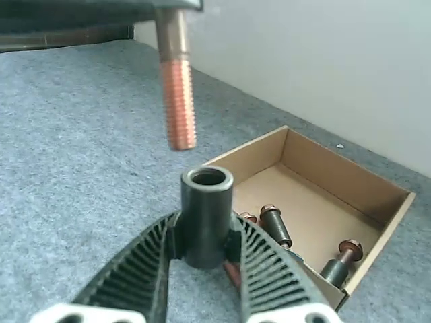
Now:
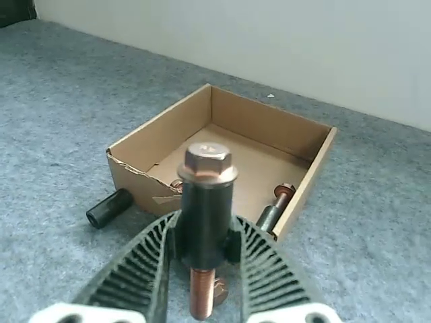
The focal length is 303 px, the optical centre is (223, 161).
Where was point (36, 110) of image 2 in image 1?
[123, 120]
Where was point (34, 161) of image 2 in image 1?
[116, 167]
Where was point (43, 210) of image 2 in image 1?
[119, 215]
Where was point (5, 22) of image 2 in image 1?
[105, 36]
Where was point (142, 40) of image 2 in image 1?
[223, 72]
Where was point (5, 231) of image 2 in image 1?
[85, 227]
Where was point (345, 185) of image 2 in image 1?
[414, 255]
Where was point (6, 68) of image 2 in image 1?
[102, 78]
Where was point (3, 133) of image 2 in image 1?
[93, 136]
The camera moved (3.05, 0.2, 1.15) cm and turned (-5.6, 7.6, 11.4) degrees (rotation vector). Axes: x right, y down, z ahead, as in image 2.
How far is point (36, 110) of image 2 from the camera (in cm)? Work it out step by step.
Same point in image 1: (123, 120)
Lens distortion: small
With the camera's turn undone = (123, 120) rotated by (5.6, -7.6, -11.4) degrees = (65, 113)
Shift in x = 65 - 36 = 29 px
Pixels from centre = 65 - 223 = -158 px
Depth = (focal length × move right - pixels from centre × move ahead) / shift = (303 × 3.05 - (-158) × 1.15) / 29 = (924.15 - (-181.7)) / 29 = 1105.85 / 29 = 38.1 cm
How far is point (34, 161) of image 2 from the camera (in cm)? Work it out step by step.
Same point in image 1: (116, 167)
Lens distortion: small
With the camera's turn undone = (116, 167) rotated by (5.6, -7.6, -11.4) degrees = (69, 163)
Shift in x = 69 - 34 = 35 px
Pixels from centre = 69 - 223 = -154 px
Depth = (focal length × move right - pixels from centre × move ahead) / shift = (303 × 3.05 - (-154) × 1.15) / 35 = (924.15 - (-177.1)) / 35 = 1101.25 / 35 = 31.5 cm
